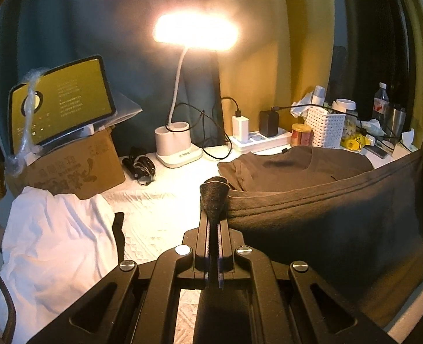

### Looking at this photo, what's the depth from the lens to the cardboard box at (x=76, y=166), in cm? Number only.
25.8

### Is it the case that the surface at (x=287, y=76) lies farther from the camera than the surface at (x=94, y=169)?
yes

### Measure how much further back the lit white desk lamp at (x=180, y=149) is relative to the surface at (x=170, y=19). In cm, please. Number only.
25.5

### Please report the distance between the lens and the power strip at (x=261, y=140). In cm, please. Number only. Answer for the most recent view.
42.9

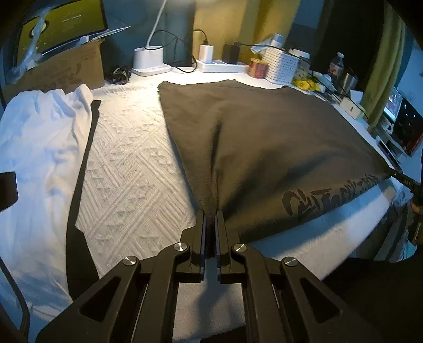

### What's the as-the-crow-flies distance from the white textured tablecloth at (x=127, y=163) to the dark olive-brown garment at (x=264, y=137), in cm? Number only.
17.2

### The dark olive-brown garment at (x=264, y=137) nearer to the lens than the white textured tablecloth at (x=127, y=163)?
no

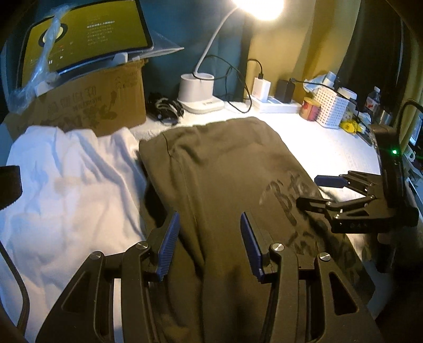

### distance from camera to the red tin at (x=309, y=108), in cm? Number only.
37.9

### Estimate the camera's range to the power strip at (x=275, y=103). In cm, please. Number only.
38.3

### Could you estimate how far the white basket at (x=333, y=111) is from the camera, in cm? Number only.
34.8

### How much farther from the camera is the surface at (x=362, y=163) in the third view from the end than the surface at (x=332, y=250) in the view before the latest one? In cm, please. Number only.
19.5

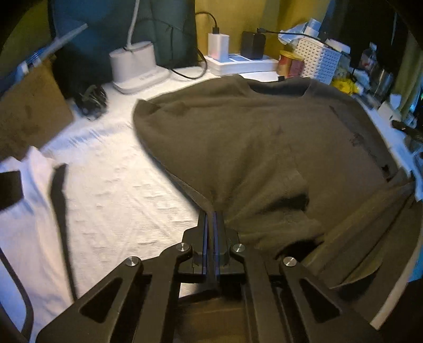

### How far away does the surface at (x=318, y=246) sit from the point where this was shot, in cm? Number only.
10.3

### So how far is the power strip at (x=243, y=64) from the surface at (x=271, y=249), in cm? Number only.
31.9

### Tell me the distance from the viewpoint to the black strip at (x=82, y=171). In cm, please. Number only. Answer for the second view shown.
14.5

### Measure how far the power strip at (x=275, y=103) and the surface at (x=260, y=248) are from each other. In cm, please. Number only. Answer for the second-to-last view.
41.0

